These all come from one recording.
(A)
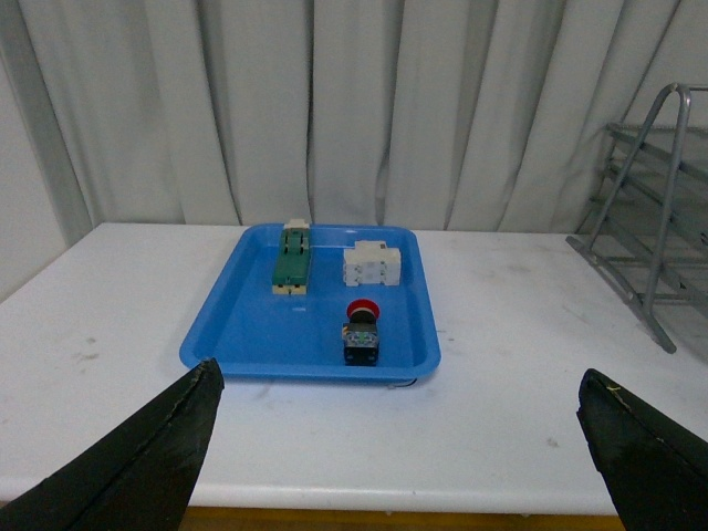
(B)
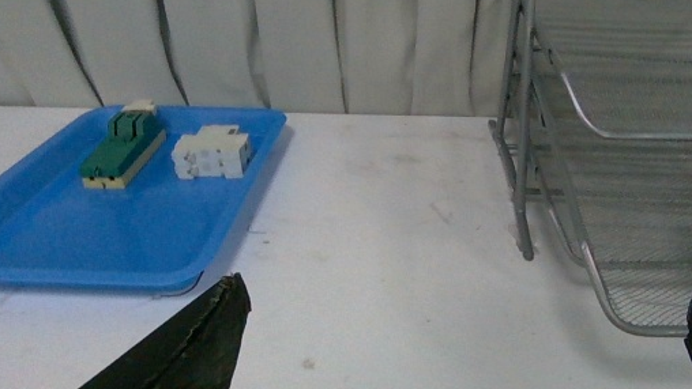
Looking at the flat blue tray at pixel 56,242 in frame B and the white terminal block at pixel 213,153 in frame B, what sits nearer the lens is the flat blue tray.
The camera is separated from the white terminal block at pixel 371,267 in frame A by 0.582 m.
